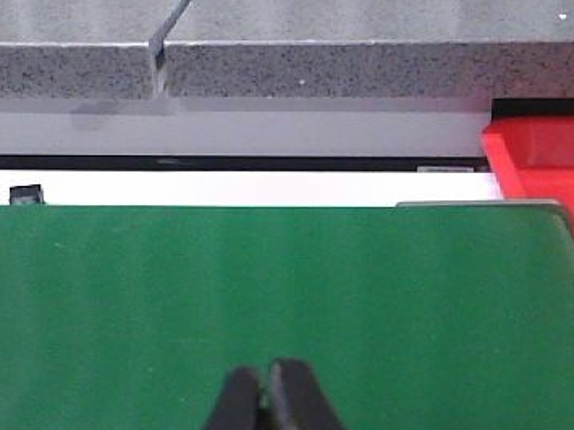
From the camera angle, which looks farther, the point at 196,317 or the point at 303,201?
the point at 303,201

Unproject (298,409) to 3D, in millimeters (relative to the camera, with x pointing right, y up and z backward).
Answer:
(1, -24, -97)

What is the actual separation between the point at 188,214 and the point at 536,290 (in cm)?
15.6

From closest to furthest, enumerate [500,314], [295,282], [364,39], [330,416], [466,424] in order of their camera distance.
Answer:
1. [330,416]
2. [466,424]
3. [500,314]
4. [295,282]
5. [364,39]

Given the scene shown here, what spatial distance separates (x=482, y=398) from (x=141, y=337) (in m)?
0.122

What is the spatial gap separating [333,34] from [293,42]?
0.029 m

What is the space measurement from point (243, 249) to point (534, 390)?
13.3 centimetres

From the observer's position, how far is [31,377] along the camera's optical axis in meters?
0.274

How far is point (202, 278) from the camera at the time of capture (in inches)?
12.76

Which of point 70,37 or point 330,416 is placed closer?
point 330,416

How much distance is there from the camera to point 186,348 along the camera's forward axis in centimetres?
28.6

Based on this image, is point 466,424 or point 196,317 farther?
point 196,317

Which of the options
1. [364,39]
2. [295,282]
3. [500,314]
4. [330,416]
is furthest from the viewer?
[364,39]

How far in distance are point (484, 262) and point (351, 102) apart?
22.6cm

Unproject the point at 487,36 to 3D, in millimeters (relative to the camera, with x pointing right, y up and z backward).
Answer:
(126, 112, -506)

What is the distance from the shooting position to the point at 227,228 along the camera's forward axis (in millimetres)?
358

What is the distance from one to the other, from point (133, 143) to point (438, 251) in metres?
0.294

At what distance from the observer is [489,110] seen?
531 millimetres

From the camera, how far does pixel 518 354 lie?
0.279 m

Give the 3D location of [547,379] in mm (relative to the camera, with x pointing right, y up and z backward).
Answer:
(86, -54, -268)

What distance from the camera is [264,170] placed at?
1.866 ft

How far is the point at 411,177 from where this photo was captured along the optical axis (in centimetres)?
54.9

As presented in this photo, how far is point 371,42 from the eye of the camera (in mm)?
503
